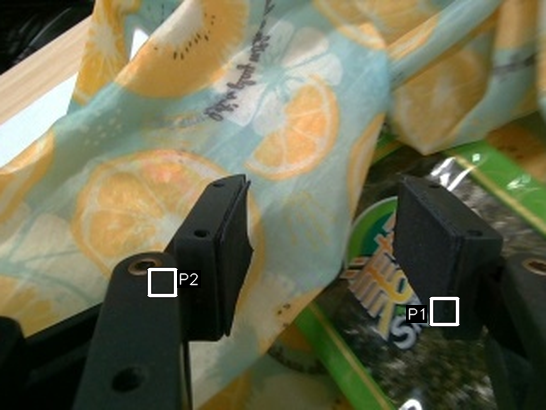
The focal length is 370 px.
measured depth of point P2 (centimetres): 6.9
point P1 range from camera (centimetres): 8.1
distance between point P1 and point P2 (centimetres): 6.1
